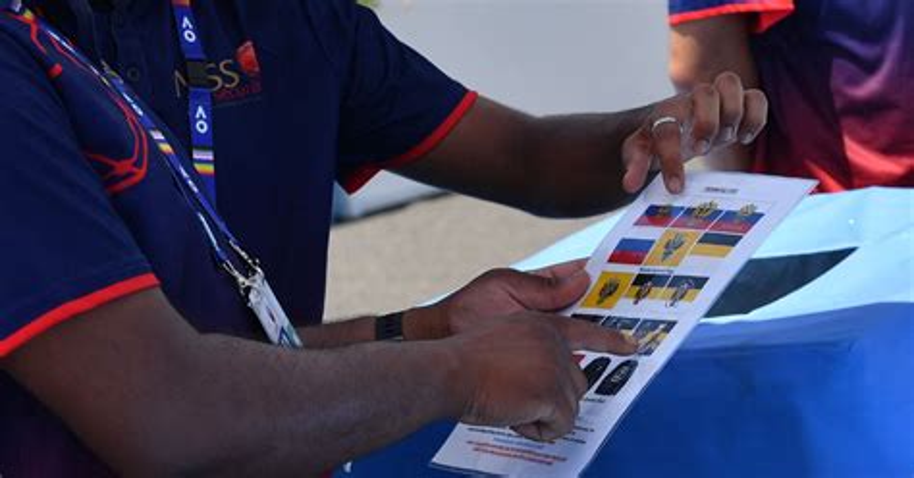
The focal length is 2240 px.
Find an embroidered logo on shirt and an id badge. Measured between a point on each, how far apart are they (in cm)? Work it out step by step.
Embroidered logo on shirt: at (230, 78), depth ≈ 261.6 cm
Id badge: at (270, 313), depth ≈ 241.1 cm
Offset in the image plane ≈ 27.6 cm
Depth offset = 261.6 - 241.1 = 20.5 cm
Total distance = √(offset in the image plane² + depth offset²) = √(27.6² + 20.5²) = 34.4 cm
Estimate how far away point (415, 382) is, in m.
2.281
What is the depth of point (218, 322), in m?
2.357
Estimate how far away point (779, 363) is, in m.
2.638
